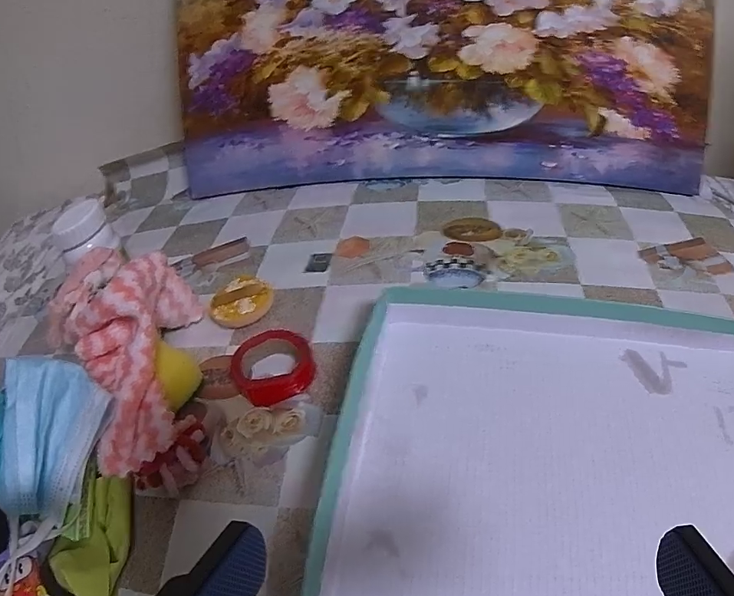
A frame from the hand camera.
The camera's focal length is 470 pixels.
(1) camera to the spot at pixel (x=326, y=503) distance pls
A. 6.3 cm
B. 20.8 cm
C. 38.0 cm
D. 11.4 cm
Solution: B. 20.8 cm
(2) camera to the spot at pixel (x=648, y=44) distance pls
A. 79.2 cm
B. 38.6 cm
C. 162.5 cm
D. 333.5 cm
Solution: B. 38.6 cm
(3) camera to the spot at pixel (x=642, y=288) distance pls
A. 72.8 cm
B. 33.2 cm
Solution: B. 33.2 cm
(4) camera to the spot at pixel (x=711, y=465) distance pls
A. 20.7 cm
B. 39.9 cm
C. 5.6 cm
D. 10.8 cm
Solution: A. 20.7 cm
(5) camera to the spot at pixel (x=315, y=176) distance pls
A. 51.0 cm
B. 79.3 cm
C. 32.8 cm
Solution: A. 51.0 cm
